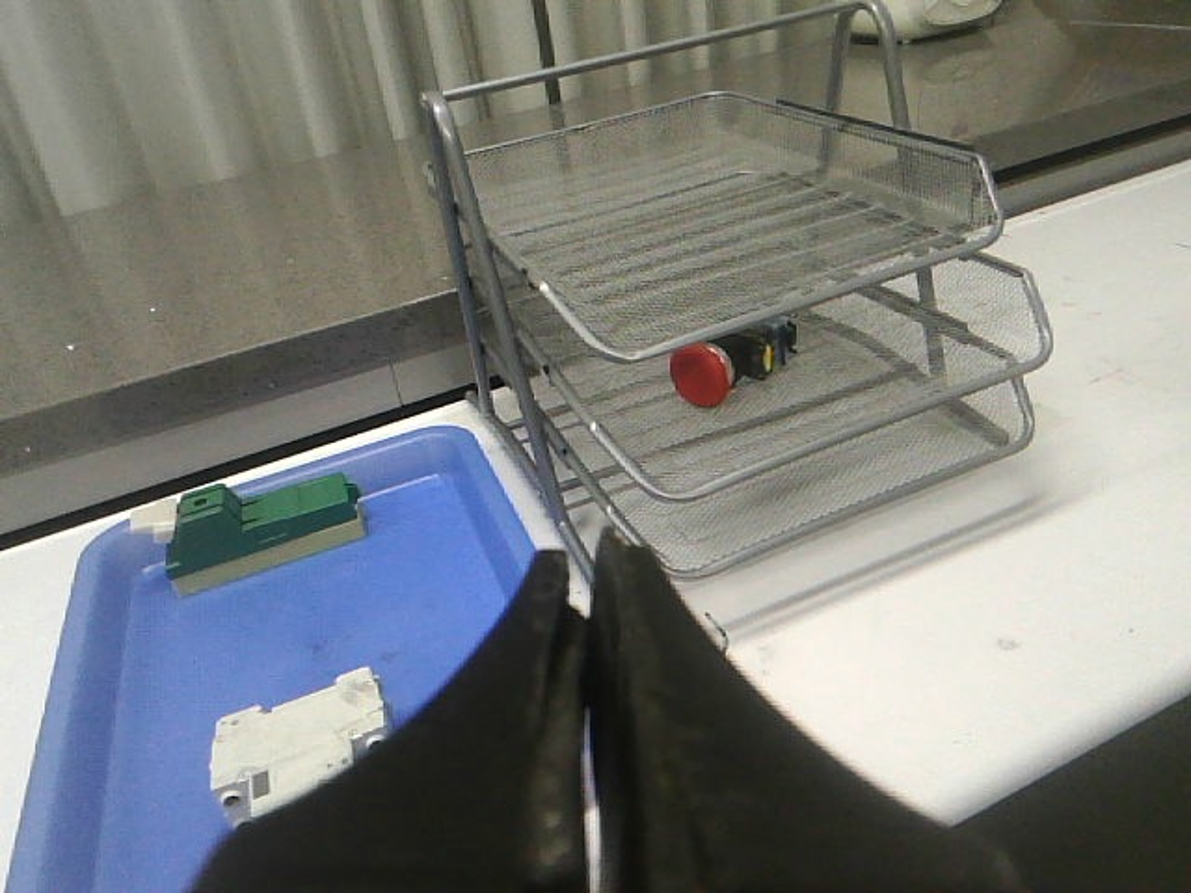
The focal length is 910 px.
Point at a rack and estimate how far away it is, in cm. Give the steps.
Pixel: (622, 240)
Opposite edges: (470, 355), (995, 237)
Span in the image = √((995 - 470)² + (355 - 237)²) = 538 px
Physical span ≈ 35.2 cm
Distance from the camera = focal length × physical span / span in the image = 910 × 35.2 / 538 = 59.5 cm
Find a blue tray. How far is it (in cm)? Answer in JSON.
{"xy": [121, 813], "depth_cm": 43.4}
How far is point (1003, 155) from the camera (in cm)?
84.9
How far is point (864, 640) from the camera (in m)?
0.459
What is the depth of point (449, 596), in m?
0.535
